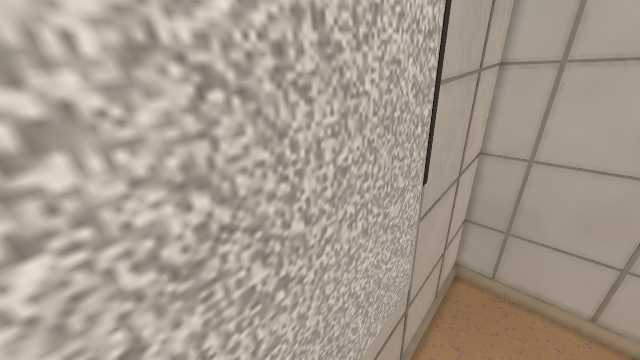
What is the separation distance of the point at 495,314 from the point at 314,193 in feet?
5.294

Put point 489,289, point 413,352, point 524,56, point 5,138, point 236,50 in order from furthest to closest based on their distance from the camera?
1. point 489,289
2. point 413,352
3. point 524,56
4. point 236,50
5. point 5,138

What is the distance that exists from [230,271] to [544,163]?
1.374 meters

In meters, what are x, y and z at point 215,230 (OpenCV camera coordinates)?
(-0.056, 0.027, 0.134)

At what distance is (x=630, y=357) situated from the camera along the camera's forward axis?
1.090 meters

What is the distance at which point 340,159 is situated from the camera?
0.201m

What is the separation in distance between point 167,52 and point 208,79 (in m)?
0.018

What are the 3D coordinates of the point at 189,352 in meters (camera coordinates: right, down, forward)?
(-0.074, 0.098, 0.141)

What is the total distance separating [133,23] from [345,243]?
214 millimetres

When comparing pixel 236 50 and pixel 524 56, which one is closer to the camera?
pixel 236 50

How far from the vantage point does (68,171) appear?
86mm

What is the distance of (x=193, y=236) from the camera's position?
4.93 inches

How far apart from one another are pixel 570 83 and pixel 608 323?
3.588ft

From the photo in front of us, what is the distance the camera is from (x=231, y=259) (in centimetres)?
14.6

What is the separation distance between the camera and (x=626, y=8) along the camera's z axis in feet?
2.582

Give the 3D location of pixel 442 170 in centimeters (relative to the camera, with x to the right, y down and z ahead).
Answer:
(40.5, -3.1, 82.0)

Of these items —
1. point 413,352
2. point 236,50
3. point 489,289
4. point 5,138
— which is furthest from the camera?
point 489,289

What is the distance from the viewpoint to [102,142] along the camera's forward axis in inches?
3.56

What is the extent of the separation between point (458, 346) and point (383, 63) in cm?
144.9

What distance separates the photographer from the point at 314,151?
6.91 inches

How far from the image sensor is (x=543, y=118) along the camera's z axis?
101.2 centimetres

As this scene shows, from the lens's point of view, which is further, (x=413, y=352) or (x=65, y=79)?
(x=413, y=352)

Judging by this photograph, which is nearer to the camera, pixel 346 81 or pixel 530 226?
pixel 346 81
